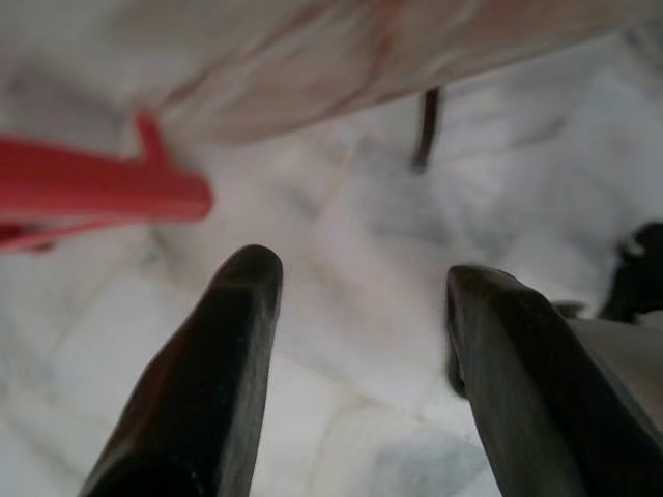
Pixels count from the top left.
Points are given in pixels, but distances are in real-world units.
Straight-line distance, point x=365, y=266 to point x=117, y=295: 16.6 inches.
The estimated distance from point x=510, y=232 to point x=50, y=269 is 30.4 inches.
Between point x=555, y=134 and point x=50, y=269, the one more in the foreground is point x=555, y=134.
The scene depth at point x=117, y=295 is 27.9 inches.
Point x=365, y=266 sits 25.3 inches from the camera.
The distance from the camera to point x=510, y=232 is 24.1 inches.
